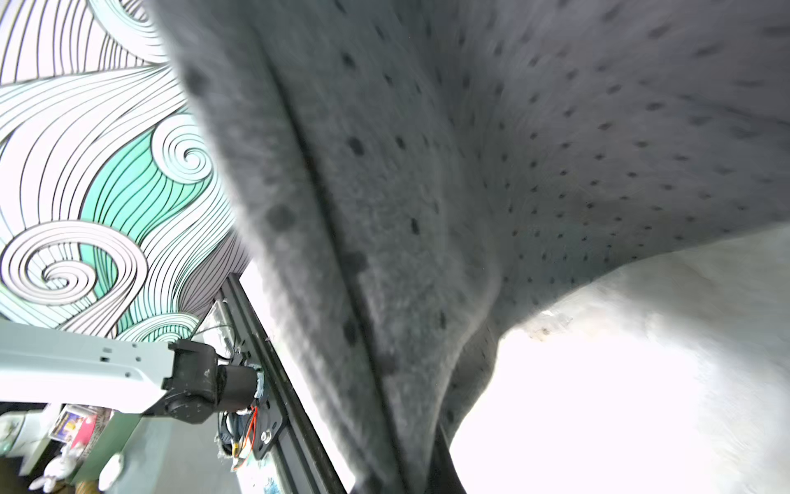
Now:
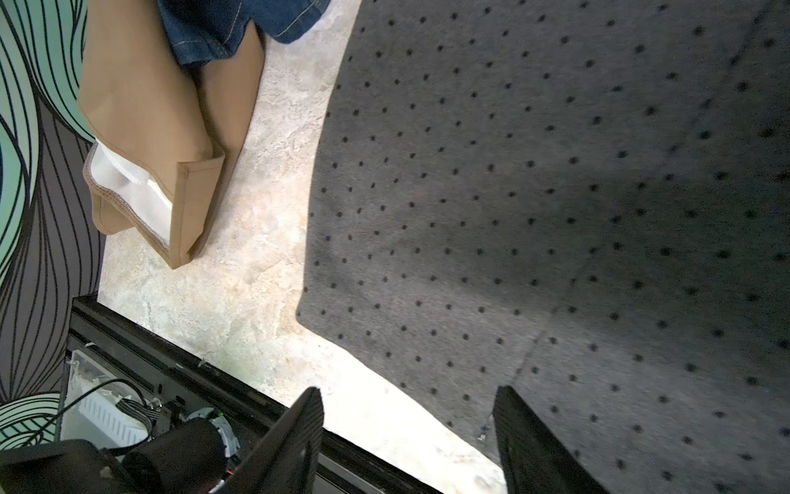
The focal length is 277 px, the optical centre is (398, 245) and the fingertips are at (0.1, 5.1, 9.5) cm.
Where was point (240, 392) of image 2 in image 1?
[277, 367]
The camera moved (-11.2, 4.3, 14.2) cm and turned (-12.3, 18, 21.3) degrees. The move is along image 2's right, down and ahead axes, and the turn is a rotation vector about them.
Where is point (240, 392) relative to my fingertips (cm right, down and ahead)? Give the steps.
Same point in image 1: (277, 367)
Lens distortion: small
Corrected for the turn = (277, 367) rotated by (12.3, -18, -21.3) degrees = (224, 371)
Parallax in y = 371 - 392 = -21 px
Pixels from centre = 371 - 245 = 126 px
Depth = (focal length × move down - pixels from centre × move ahead) / parallax = (277 × 4.3 - 126 × 14.2) / (-21) = (1191.1 - 1789.2) / (-21) = -598.1 / (-21) = 28.5 cm
Right of the camera ≈ -16.3 cm
Down from the camera ≈ 14.1 cm
Offset = (right, down, depth) - fingertips = (-16.3, 14.1, 28.5) - (0.1, 5.1, 9.5) = (-16.4, 9.0, 19.0) cm
Between the fingers? no
